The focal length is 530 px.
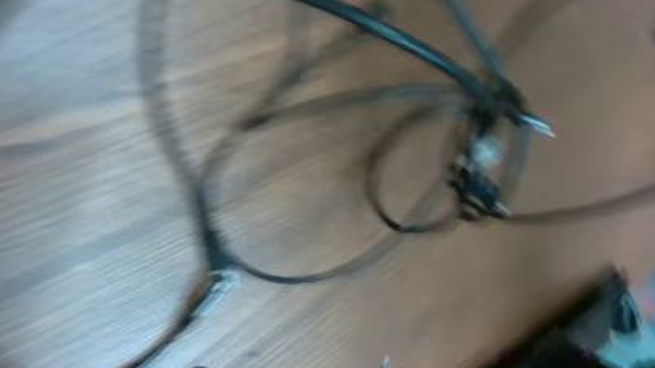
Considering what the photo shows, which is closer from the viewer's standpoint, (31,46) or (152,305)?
(31,46)

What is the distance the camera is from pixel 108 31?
270 mm

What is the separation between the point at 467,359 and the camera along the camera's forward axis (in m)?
0.50

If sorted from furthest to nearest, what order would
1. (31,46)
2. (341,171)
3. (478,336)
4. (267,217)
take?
(478,336) > (341,171) > (267,217) > (31,46)

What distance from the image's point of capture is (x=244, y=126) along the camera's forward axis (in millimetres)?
324

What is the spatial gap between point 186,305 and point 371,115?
181mm

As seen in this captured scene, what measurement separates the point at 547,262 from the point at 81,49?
1.529 feet

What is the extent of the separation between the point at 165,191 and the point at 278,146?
78mm

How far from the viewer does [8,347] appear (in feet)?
0.90

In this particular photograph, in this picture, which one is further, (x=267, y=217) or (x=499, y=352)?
(x=499, y=352)

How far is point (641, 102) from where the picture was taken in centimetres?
56.2

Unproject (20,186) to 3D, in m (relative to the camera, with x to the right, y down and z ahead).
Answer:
(-0.159, 0.001, 0.262)

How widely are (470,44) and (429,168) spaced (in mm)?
99

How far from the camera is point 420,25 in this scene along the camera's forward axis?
381mm

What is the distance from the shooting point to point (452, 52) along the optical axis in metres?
0.40

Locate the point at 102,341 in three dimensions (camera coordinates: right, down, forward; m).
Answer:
(-0.135, 0.095, 0.303)

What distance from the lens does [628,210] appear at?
601mm

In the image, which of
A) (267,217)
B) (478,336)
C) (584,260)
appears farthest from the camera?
(584,260)

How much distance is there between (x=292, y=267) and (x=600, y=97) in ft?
1.17

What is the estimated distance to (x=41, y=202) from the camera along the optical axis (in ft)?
0.88

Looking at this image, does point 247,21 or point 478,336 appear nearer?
point 247,21

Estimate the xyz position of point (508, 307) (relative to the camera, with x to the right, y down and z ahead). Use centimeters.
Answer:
(17.8, 12.2, 51.8)

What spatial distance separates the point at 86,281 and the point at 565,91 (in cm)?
42.8
